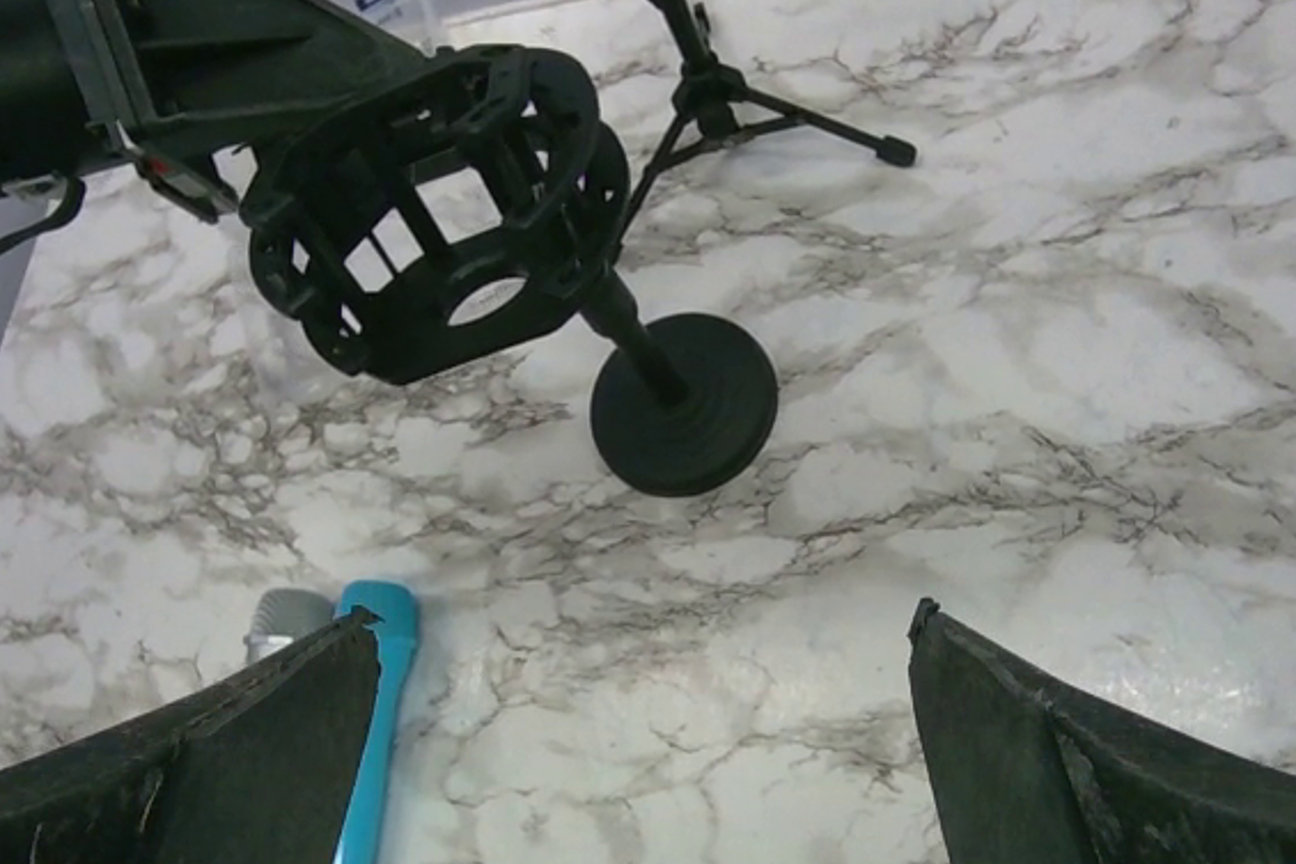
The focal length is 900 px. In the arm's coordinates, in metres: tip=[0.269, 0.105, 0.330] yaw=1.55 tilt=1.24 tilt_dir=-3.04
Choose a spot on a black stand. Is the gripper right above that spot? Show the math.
Black stand: pixel (709, 88)
Where the gripper would land: (882, 767)
Gap right in the picture: about -0.054 m
Gap up in the picture: about 0.363 m
Picture right, in the arm's axes = (cos(yaw), sin(yaw)) = (cos(1.55), sin(1.55)) = (0.021, 1.000)
Picture up, in the arm's axes = (-sin(yaw), cos(yaw)) = (-1.000, 0.021)
Move = gap right * picture right + gap up * picture up = -0.054 * (0.021, 1.000) + 0.363 * (-1.000, 0.021) = (-0.364, -0.046) m
Goal = tip + move = (0.269, 0.105) + (-0.364, -0.046) = (-0.095, 0.059) m
Distance to move = sqrt((-0.364)^2 + (-0.046)^2) = 0.367 m
Lined up (within 0.02 m)? 0.367 >= 0.02, so no
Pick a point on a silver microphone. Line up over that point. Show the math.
Silver microphone: pixel (287, 615)
Where the gripper would land: (882, 767)
Gap right in the picture: about -0.325 m
Gap up in the picture: about 0.092 m
Picture right, in the arm's axes = (cos(yaw), sin(yaw)) = (cos(1.55), sin(1.55)) = (0.021, 1.000)
Picture up, in the arm's axes = (-sin(yaw), cos(yaw)) = (-1.000, 0.021)
Move = gap right * picture right + gap up * picture up = -0.325 * (0.021, 1.000) + 0.092 * (-1.000, 0.021) = (-0.099, -0.323) m
Goal = tip + move = (0.269, 0.105) + (-0.099, -0.323) = (0.170, -0.218) m
Distance to move = sqrt((-0.099)^2 + (-0.323)^2) = 0.338 m
Lined up before the move (within 0.02 m)? 0.338 >= 0.02, so no
